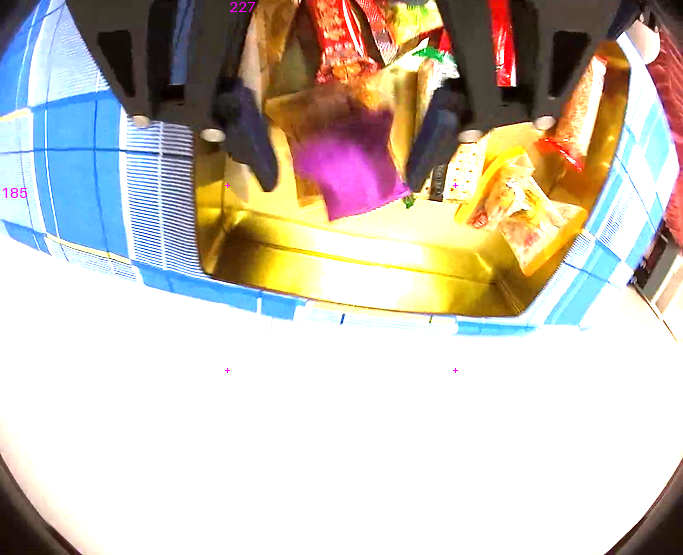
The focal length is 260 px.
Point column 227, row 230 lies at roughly 17.8 cm from the camera.
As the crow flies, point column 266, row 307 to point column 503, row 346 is 34.1 cm.
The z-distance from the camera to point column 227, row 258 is 16.3 cm.
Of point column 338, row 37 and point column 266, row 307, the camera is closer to point column 338, row 37.
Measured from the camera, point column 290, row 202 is 17.7 cm away.
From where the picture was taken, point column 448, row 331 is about 30.5 cm away.
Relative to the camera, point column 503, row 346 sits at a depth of 32.5 cm.
